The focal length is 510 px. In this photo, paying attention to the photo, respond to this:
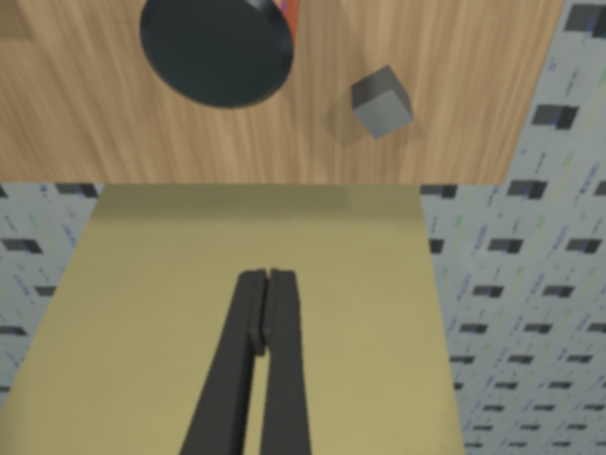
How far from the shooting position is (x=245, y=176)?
15.80 inches

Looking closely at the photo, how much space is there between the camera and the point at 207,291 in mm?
730

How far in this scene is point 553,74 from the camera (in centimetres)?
129.7

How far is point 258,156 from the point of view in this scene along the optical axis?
1.262 ft

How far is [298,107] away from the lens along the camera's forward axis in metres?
0.350

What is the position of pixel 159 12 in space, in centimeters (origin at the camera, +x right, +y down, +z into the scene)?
(-4.6, -7.0, 16.5)

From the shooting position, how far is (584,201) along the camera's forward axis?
65.08 inches

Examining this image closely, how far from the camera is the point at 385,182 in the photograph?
1.310 ft

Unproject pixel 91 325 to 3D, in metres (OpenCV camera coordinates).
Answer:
(-0.274, 0.125, 0.704)

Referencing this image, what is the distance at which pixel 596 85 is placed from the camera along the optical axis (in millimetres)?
1317

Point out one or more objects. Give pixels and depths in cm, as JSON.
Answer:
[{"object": "block", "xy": [382, 103], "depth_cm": 30.9}]
